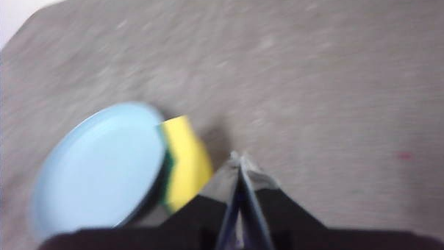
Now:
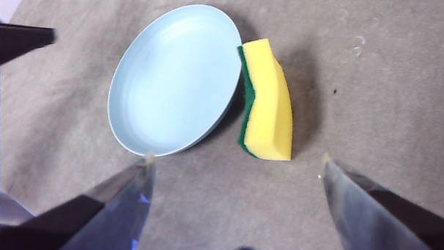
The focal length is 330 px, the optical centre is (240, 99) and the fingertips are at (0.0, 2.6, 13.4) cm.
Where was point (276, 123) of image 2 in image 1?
[196, 178]
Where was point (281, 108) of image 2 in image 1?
[201, 168]
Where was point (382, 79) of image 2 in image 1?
[280, 140]
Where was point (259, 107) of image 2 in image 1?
[181, 169]
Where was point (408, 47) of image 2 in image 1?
[294, 114]
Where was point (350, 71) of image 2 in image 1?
[255, 138]
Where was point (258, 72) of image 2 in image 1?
[177, 142]
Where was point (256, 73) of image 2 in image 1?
[176, 143]
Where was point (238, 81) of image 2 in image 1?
[160, 163]
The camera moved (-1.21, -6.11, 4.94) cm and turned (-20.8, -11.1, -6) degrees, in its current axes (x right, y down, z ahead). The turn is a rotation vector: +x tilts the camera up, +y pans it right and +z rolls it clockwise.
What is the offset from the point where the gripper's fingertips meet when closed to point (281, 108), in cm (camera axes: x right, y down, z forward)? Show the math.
Same point in image 1: (201, 168)
Lens distortion: small
Without the rotation = (201, 168) rotated by (20.8, 11.1, 6) degrees = (265, 46)
Shift in y = 46 - 108 = -62 px
Pixels from centre = 46 - 99 = -53 px
Depth = (focal length × move down - pixels from centre × move ahead) / shift = (330 × (-6.11) - (-53) × 4.94) / (-62) = (-2016.3 - (-261.82)) / (-62) = -1754.48 / (-62) = 28.3 cm
Right of the camera = (x - centre x) × depth / focal length = (281 - 240) × 28.3 / 330 = 3.5 cm
Down from the camera = (y - centre y) × depth / focal length = (108 - 99) × 28.3 / 330 = 0.8 cm
Offset = (right, down, depth) - fingertips = (3.5, 0.8, 28.3) - (0.0, 2.6, 13.4) = (3.5, -1.8, 14.9) cm
Between the fingers? no
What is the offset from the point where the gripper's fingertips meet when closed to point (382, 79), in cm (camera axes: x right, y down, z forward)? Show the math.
Same point in image 1: (280, 140)
Lens distortion: small
Without the rotation = (280, 140) rotated by (20.8, 11.1, 6) degrees = (351, 25)
Shift in y = 25 - 79 = -54 px
Pixels from centre = 25 - 99 = -74 px
Depth = (focal length × move down - pixels from centre × move ahead) / shift = (330 × (-6.11) - (-74) × 4.94) / (-54) = (-2016.3 - (-365.56)) / (-54) = -1650.74 / (-54) = 30.6 cm
Right of the camera = (x - centre x) × depth / focal length = (382 - 240) × 30.6 / 330 = 13.2 cm
Down from the camera = (y - centre y) × depth / focal length = (79 - 99) × 30.6 / 330 = -1.9 cm
Offset = (right, down, depth) - fingertips = (13.2, -1.9, 30.6) - (0.0, 2.6, 13.4) = (13.2, -4.5, 17.2) cm
Between the fingers? no
